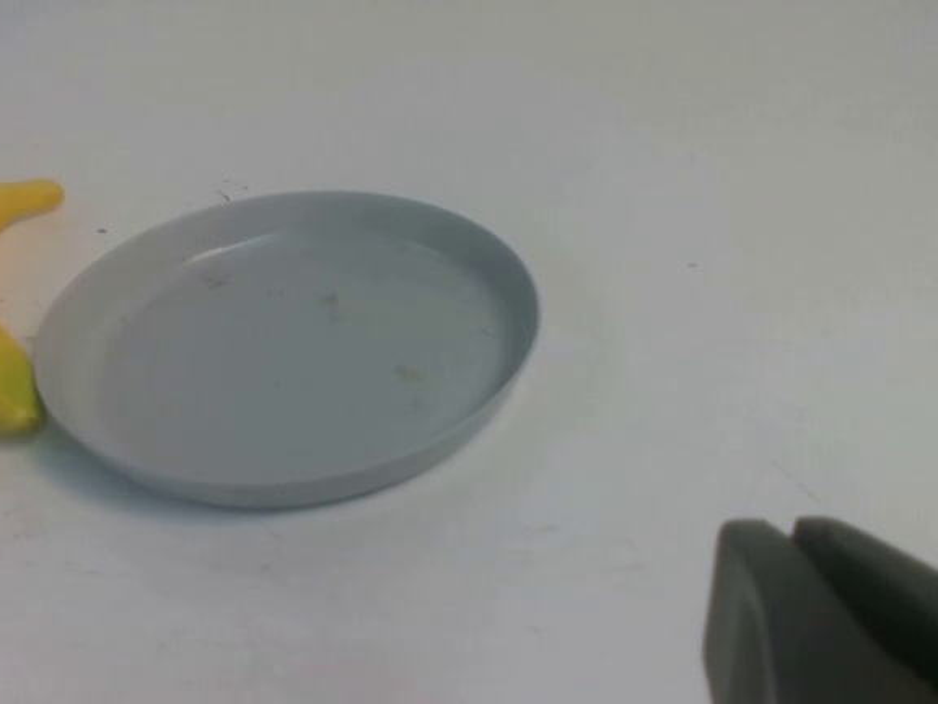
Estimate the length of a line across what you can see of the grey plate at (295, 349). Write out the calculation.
Actual size ≈ 19.2 cm
Edge pixels: (38, 381), (538, 319)
Size in the image = √((538 - 38)² + (381 - 319)²) = 504 px
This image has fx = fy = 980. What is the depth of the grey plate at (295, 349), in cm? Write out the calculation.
Depth = focal length · actual size / size in the image = 980 · 19.2 / 504 = 37.3 cm
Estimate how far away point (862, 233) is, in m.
0.457
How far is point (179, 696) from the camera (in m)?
0.280
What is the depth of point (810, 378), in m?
0.378
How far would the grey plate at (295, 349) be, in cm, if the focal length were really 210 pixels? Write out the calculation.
Depth = focal length · actual size / size in the image = 210 · 19.2 / 504 = 8.0 cm
